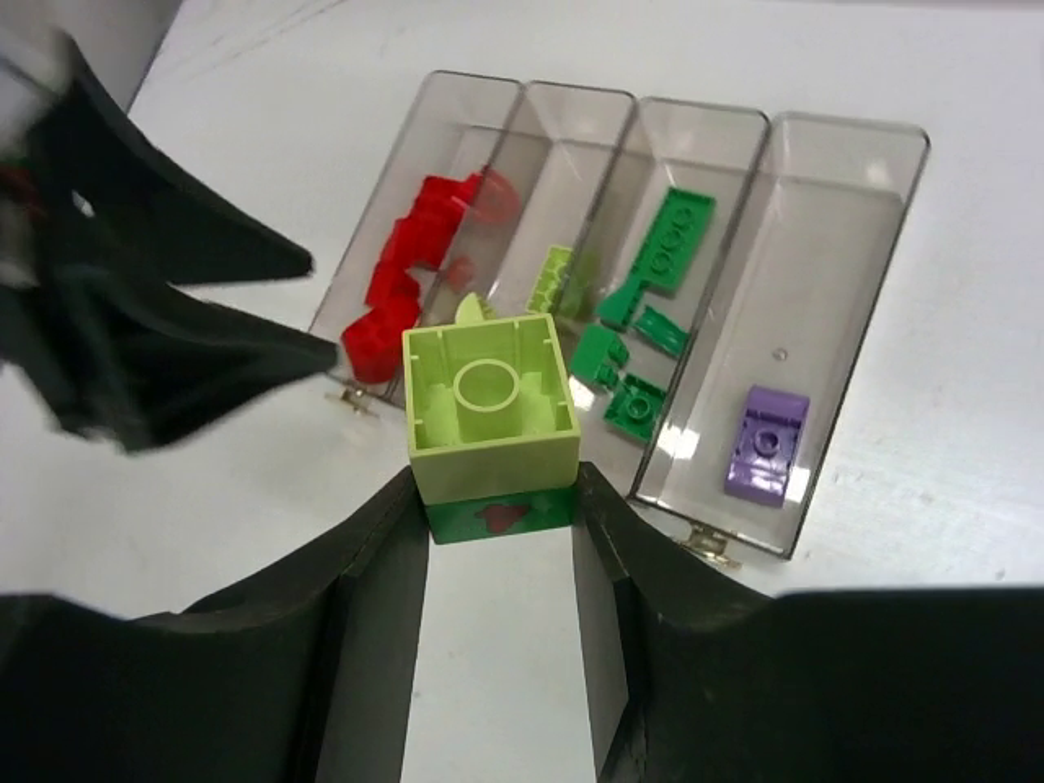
compared to the green block located at <491, 416>, the purple brick located at <774, 415> is more to the right in this shot.
the depth move for the purple brick located at <774, 415> to reach the green block located at <491, 416>, relative to the camera, is closer
